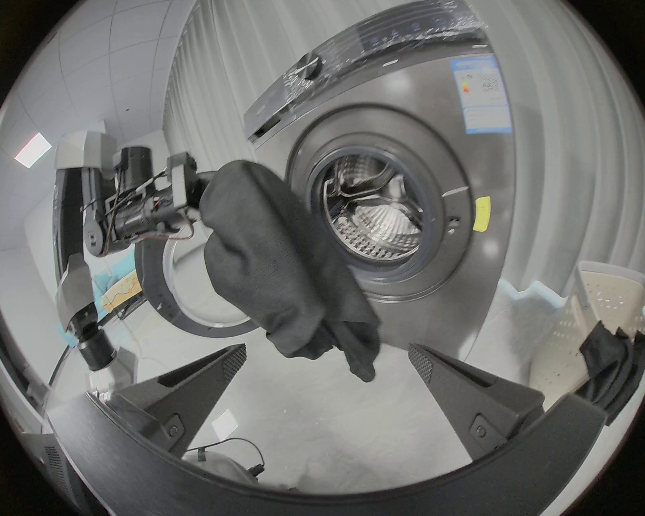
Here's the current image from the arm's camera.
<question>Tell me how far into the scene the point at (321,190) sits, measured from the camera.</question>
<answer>About 45.9 centimeters.</answer>
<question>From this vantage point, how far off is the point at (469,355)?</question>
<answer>About 35.6 centimeters.</answer>
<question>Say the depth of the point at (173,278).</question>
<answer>About 36.4 centimeters.</answer>
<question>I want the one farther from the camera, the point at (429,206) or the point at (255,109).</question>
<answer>The point at (255,109).</answer>
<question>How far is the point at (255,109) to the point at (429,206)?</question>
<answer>About 49.3 centimeters.</answer>
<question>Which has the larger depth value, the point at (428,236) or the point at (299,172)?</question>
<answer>The point at (299,172).</answer>
